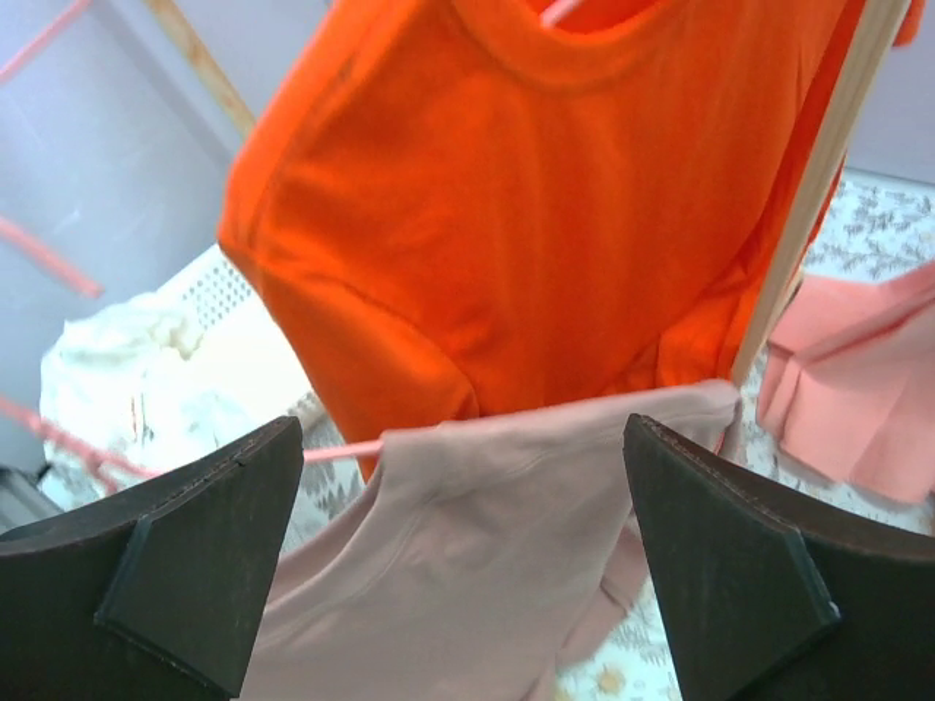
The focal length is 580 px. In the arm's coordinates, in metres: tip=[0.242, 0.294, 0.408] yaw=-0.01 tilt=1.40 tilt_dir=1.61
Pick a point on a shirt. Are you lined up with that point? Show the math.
Shirt: pixel (482, 541)
Going straight down, the gripper lands at: (538, 539)
Offset right in the picture: about -0.023 m
Offset up in the picture: about -0.002 m
Picture right, in the arm's axes = (cos(yaw), sin(yaw)) = (cos(-0.01), sin(-0.01)) = (1.000, -0.010)
Picture up, in the arm's axes = (-sin(yaw), cos(yaw)) = (0.010, 1.000)
Move = offset right * picture right + offset up * picture up = -0.023 * (1.000, -0.010) + (-0.002) * (0.010, 1.000) = (-0.023, -0.002) m
New position = tip + move = (0.242, 0.294) + (-0.023, -0.002) = (0.219, 0.292) m
Distance to move = sqrt((-0.023)^2 + (-0.002)^2) = 0.023 m
Lined up (within 0.02 m)? 0.023 >= 0.02, so no
